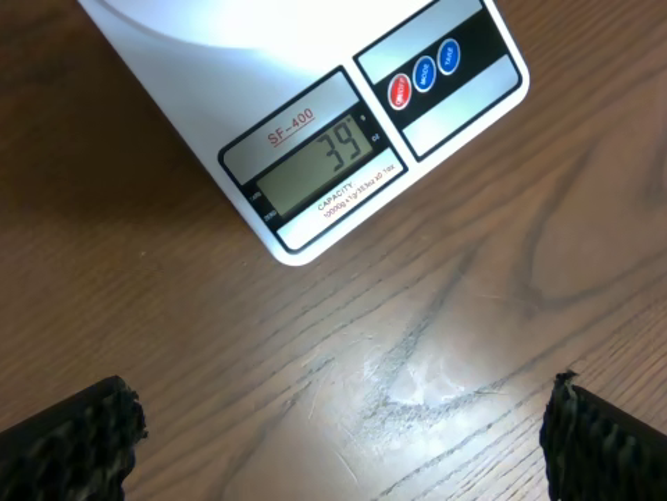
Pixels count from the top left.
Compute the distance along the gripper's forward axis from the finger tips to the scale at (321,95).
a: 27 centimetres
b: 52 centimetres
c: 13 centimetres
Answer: c
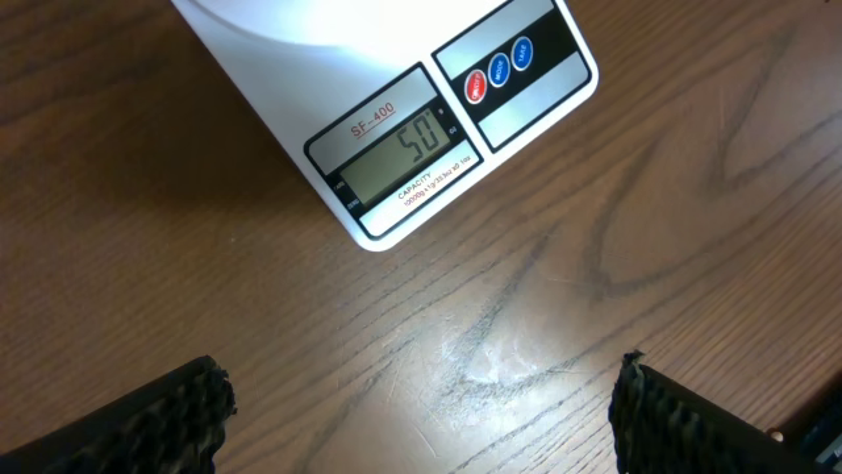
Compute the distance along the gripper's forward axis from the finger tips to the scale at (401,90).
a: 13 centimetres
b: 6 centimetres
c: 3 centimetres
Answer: a
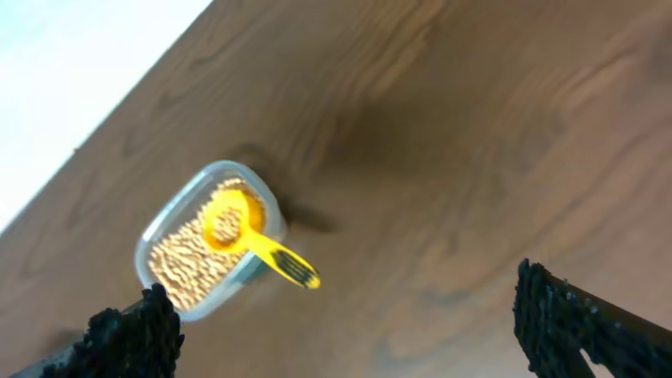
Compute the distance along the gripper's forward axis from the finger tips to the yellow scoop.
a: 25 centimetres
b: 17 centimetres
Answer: a
